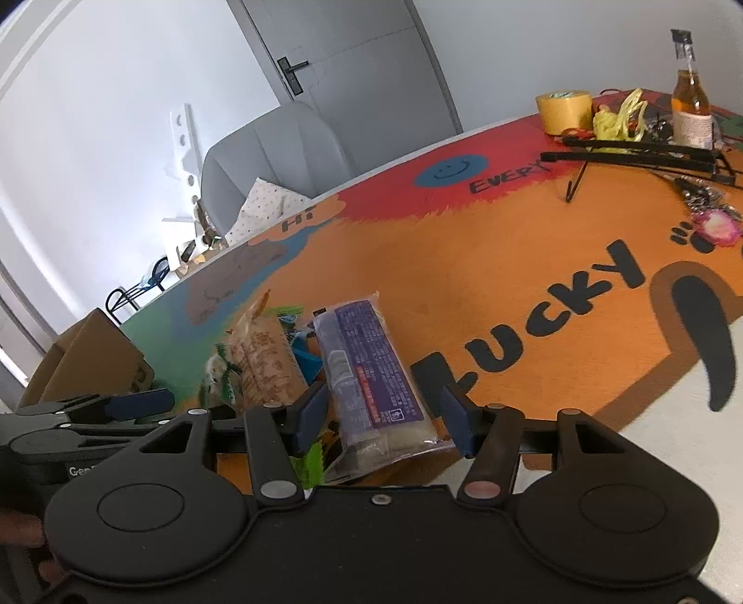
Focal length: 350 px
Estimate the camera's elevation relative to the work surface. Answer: About 156 mm
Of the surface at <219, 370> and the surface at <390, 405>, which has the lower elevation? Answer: The surface at <390, 405>
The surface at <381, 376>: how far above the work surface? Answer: About 28 mm
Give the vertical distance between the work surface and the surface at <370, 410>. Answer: About 30 mm
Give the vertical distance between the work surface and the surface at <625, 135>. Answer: About 20 mm
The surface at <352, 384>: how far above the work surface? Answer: About 31 mm
